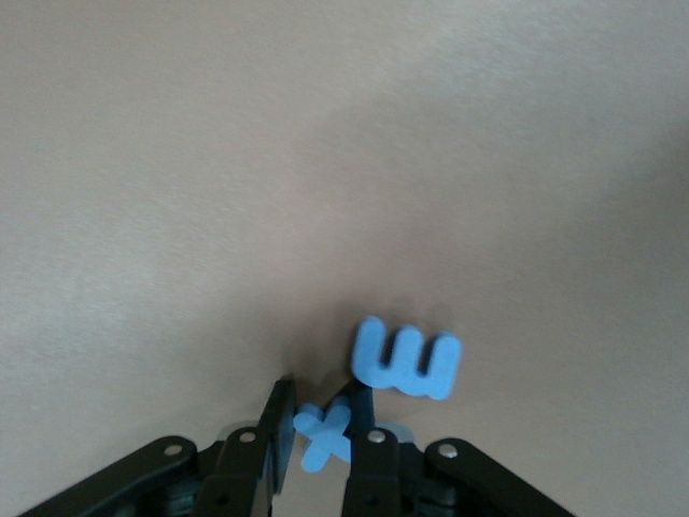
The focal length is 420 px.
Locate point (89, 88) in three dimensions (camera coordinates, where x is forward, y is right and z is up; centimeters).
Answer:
(14.1, -8.8, 6.0)

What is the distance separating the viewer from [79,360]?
6.15 inches

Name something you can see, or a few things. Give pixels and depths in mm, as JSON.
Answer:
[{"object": "blue w-shaped letter", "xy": [406, 359], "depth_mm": 146}]

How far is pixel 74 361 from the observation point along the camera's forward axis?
6.15 inches

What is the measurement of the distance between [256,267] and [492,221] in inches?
3.36

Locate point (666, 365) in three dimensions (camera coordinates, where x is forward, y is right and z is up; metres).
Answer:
(0.154, 0.118, -0.038)

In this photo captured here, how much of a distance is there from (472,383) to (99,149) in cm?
15.8

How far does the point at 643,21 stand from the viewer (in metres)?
0.136

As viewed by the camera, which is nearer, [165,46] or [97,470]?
[165,46]

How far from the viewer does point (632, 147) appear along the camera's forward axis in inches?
5.60

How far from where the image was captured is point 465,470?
0.336ft

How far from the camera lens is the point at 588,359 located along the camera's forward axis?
15.4 cm

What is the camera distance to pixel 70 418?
0.524 feet

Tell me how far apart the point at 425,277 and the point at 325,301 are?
0.037m

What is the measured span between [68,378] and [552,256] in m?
0.186

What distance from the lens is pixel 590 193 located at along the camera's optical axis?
0.145m
